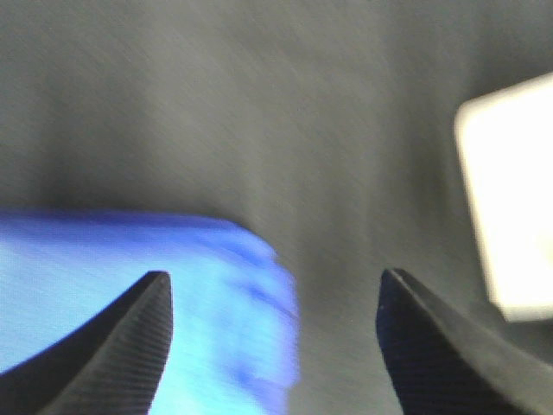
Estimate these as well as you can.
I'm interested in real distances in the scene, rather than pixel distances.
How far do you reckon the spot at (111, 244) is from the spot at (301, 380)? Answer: 155 mm
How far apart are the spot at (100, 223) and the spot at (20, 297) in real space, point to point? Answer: 49 mm
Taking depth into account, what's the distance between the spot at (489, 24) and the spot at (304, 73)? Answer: 230 mm
